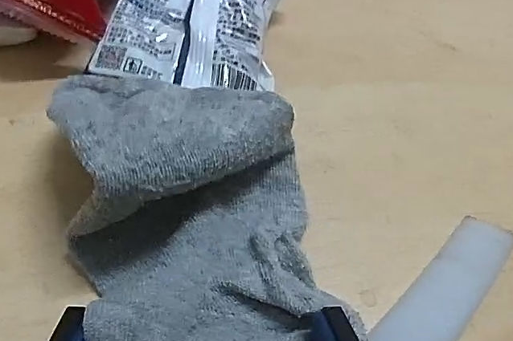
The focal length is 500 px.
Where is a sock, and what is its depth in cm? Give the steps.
Pixel: (191, 241)
Edge pixels: (86, 278), (302, 244)
Apparent size = √((302 - 86)² + (278 - 244)²) = 219 px
Physical size ≈ 6.3 cm
Depth = focal length · physical size / apparent size = 500 · 6.3 / 219 = 14.4 cm
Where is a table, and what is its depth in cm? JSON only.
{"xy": [481, 113], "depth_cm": 21.5}
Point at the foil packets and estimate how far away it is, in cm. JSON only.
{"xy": [191, 9], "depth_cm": 18.9}
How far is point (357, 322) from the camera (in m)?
0.132
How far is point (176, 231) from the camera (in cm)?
14.5
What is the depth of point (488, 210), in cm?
17.6
